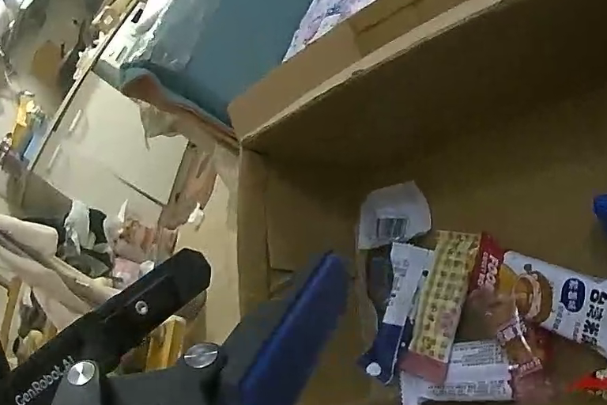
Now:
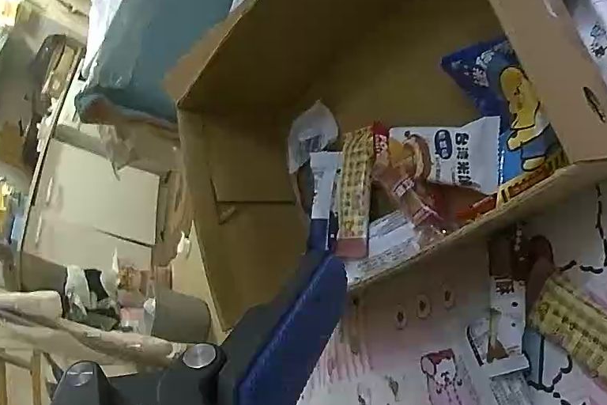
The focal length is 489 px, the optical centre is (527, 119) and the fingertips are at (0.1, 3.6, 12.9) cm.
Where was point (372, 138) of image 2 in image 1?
[477, 251]
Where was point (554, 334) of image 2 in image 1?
out of view
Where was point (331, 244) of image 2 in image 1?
[401, 354]
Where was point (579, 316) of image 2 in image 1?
out of view
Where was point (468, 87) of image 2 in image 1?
out of view
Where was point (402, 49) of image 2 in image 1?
[538, 160]
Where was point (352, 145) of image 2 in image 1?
[449, 249]
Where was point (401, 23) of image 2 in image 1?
[540, 126]
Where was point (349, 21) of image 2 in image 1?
[480, 109]
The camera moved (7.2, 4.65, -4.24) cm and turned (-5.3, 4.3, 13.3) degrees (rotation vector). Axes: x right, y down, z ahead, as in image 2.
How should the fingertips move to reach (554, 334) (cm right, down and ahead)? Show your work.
In image 1: out of view, so can't triangulate
Depth ≈ 23.0 cm
Right of the camera ≈ 1.4 cm
Down from the camera ≈ 10.9 cm
Offset = (right, down, depth) − fingertips = (1.4, 10.9, 23.0) − (0.1, 3.6, 12.9) = (1.3, 7.3, 10.1) cm
Between the fingers? no
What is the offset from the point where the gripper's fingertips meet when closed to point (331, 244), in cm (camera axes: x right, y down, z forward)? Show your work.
In image 1: (401, 354)
Lens distortion: too large to triangulate
Depth ≈ 31.4 cm
Right of the camera ≈ -13.7 cm
Down from the camera ≈ 8.7 cm
Offset = (right, down, depth) − fingertips = (-13.7, 8.7, 31.4) − (0.1, 3.6, 12.9) = (-13.8, 5.1, 18.5) cm
Between the fingers? no
